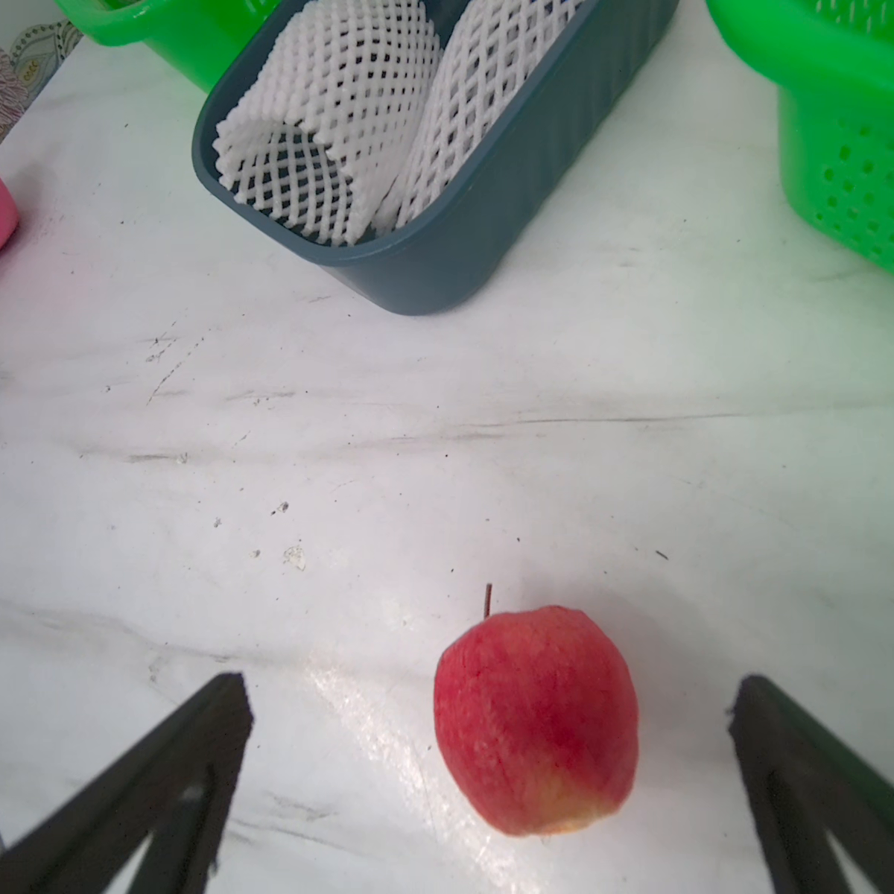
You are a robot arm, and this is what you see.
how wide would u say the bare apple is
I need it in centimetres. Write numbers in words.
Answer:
Six centimetres
